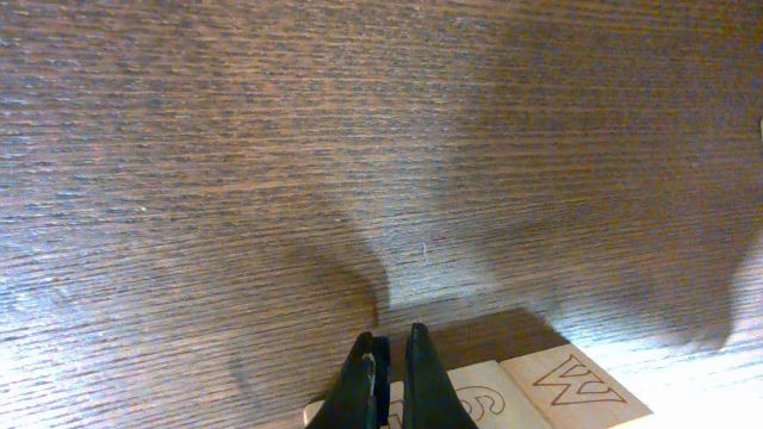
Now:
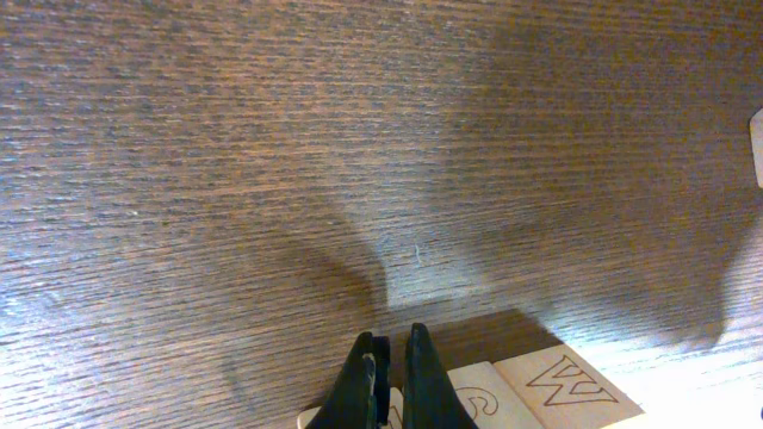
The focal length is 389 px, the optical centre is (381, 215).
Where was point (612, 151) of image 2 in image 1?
[621, 150]
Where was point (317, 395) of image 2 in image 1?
[322, 392]
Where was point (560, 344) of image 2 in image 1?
[567, 344]
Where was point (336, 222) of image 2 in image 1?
[344, 219]
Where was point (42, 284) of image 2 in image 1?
[51, 279]
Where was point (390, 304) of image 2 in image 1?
[397, 302]
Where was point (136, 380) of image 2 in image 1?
[143, 376]
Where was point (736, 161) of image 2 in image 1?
[746, 160]
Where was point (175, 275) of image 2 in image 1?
[183, 272]
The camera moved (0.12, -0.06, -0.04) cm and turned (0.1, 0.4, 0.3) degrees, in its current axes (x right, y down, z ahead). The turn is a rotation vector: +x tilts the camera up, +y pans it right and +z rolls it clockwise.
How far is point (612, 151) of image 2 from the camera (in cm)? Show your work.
Match in image 1: (621, 150)
Lens distortion: small
With the camera's turn undone = (621, 150) rotated by (-0.1, -0.4, -0.3) degrees = (617, 150)
Shift in x = 617 - 612 = 5 px, too small to triangulate
Depth by eye: about 11.1 cm
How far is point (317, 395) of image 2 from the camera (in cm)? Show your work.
Match in image 1: (322, 392)
Lens distortion: small
With the camera's turn undone = (322, 392) rotated by (-0.1, -0.4, -0.3) degrees = (320, 393)
Shift in x = 320 - 317 = 3 px, too small to triangulate
Depth by eye: about 10.7 cm
